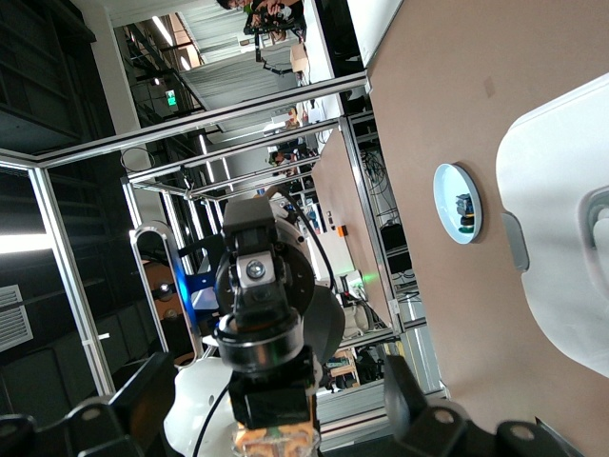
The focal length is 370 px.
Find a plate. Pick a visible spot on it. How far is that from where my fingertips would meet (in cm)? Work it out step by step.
Where the fingertips would meet: pixel (282, 364), depth ≈ 16.4 cm
Plate: pixel (455, 192), depth ≈ 81.0 cm
Ahead = object depth - fingertip depth = 81.0 - 16.4 = 64.6 cm
Right of the fingertips ≈ 33.8 cm
Down from the fingertips ≈ -14.2 cm
Total distance = √(ahead² + right² + down²) = √(64.6² + 33.8² + (-14.2)²) = 74.3 cm
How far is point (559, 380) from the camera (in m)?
0.635
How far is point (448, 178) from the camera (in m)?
0.824
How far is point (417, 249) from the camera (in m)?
1.241
